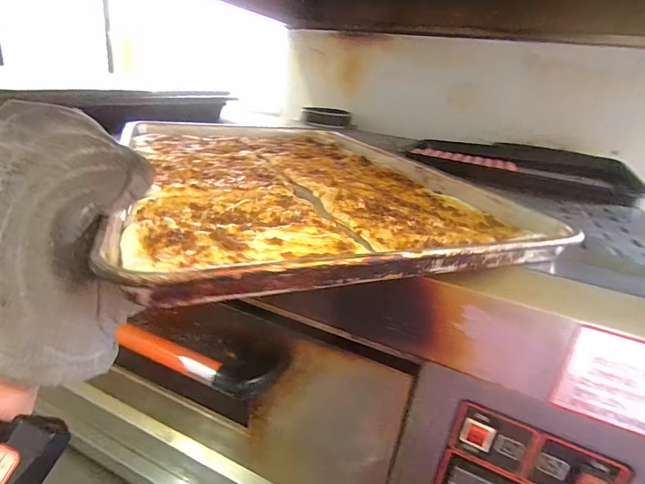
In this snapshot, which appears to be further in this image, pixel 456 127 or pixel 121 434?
pixel 456 127

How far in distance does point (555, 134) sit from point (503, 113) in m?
0.150

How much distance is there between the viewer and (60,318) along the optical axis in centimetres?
24.9

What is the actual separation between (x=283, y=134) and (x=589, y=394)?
669 mm

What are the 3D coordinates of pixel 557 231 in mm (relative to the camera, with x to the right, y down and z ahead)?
(227, -10, 377)

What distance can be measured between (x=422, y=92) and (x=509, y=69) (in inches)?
9.49

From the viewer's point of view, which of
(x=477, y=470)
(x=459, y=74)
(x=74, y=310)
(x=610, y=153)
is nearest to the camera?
(x=74, y=310)

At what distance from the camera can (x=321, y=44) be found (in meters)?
1.213

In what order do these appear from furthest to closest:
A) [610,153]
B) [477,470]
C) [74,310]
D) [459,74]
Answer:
[459,74], [610,153], [477,470], [74,310]

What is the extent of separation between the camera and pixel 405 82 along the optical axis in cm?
119.1

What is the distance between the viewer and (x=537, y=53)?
1.032 m

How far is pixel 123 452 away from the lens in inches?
29.27

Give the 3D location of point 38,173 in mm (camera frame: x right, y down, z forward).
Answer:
(-180, -44, 241)

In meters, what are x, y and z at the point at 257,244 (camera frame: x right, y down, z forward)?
(-0.051, 0.002, 0.299)

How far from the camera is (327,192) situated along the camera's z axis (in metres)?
0.439

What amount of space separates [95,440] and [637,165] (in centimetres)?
139.2

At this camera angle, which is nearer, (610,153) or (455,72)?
(610,153)

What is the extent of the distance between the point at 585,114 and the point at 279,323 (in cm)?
101.7

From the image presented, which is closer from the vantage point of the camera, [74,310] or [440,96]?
[74,310]

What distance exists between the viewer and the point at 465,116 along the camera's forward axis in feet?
3.866

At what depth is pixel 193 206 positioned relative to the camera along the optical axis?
14.68 inches

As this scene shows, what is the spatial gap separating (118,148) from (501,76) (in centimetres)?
112.3

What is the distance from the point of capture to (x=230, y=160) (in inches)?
21.79
